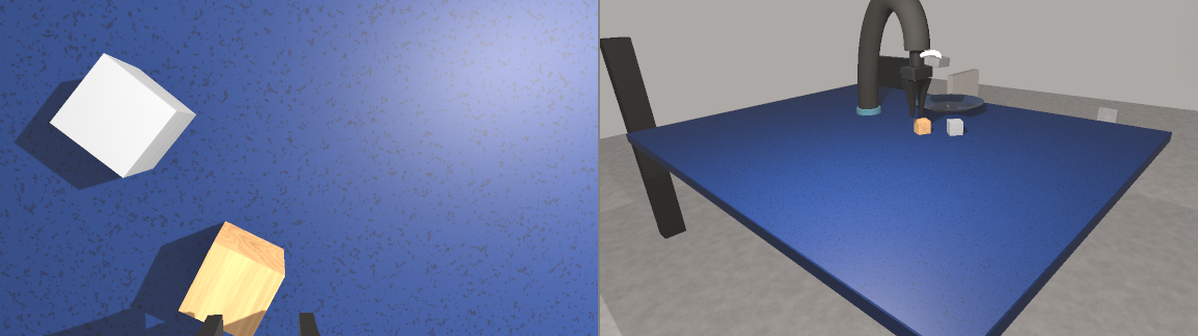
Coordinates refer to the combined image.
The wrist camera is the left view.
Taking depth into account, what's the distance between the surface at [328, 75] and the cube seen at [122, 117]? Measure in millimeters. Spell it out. one hundred nine millimetres
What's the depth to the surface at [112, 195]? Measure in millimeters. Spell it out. two hundred one millimetres
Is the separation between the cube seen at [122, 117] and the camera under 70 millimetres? no
